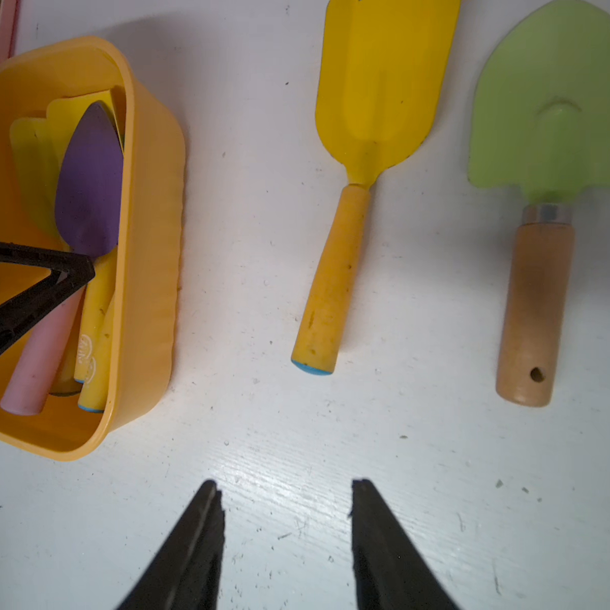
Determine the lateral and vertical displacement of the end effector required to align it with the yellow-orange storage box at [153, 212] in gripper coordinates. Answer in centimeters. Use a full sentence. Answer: The gripper should go 8.1 centimeters to the left and 4.0 centimeters up.
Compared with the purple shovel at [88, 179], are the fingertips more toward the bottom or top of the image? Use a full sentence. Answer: The fingertips are closer to the bottom edge than the purple shovel at [88, 179].
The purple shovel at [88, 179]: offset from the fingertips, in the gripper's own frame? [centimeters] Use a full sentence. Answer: Shift 14.2 centimeters to the left, 5.2 centimeters up and 19.5 centimeters forward.
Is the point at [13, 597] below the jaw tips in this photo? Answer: Yes.
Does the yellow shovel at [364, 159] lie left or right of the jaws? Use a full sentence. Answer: In this image, the yellow shovel at [364, 159] sits on the gripper's right.
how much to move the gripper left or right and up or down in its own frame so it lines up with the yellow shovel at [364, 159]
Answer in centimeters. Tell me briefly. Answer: Go 4.7 centimeters to the right and 6.9 centimeters up.
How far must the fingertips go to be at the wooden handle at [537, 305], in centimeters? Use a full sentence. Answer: The wooden handle at [537, 305] sits 14.0 centimeters from the gripper's fingertips.
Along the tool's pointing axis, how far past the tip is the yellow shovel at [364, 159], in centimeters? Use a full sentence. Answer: The approach-axis offset between the TCP and the yellow shovel at [364, 159] is 15.2 centimeters.
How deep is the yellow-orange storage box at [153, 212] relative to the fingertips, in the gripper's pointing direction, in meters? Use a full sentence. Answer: The along-axis distance from the fingertips to the yellow-orange storage box at [153, 212] works out to 0.152 meters.
